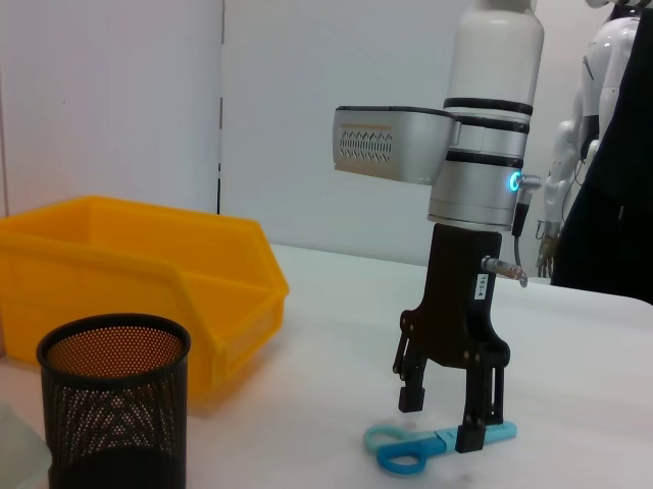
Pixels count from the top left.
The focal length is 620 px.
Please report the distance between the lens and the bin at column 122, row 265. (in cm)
about 45.6 centimetres
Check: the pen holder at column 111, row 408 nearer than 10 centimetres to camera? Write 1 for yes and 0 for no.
0
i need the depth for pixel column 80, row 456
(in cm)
about 33.9 centimetres
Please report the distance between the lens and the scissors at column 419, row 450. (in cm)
about 43.9 centimetres
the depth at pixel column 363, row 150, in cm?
about 36.6 centimetres
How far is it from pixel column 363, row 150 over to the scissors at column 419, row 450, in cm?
about 21.8 centimetres
